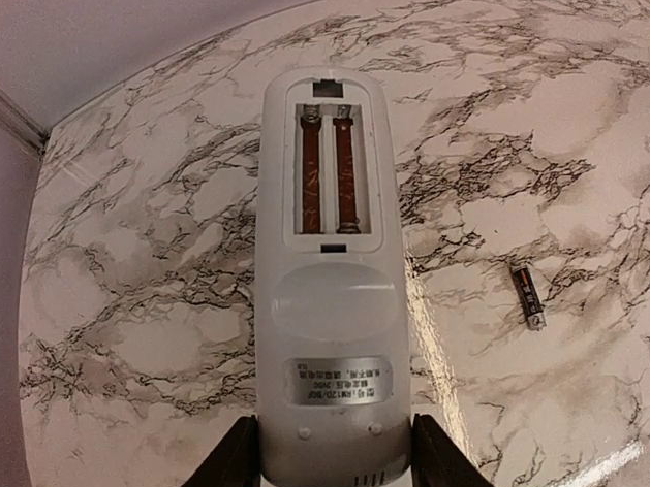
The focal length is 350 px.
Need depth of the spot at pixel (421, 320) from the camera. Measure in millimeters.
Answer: approximately 197 millimeters
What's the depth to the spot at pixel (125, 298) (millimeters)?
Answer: approximately 242 millimeters
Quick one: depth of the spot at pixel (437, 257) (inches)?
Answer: approximately 8.2 inches
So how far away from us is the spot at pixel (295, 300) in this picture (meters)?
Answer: approximately 0.089 meters
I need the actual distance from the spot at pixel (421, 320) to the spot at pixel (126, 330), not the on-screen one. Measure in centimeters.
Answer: approximately 21.2 centimeters
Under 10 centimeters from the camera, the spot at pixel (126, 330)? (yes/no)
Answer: no
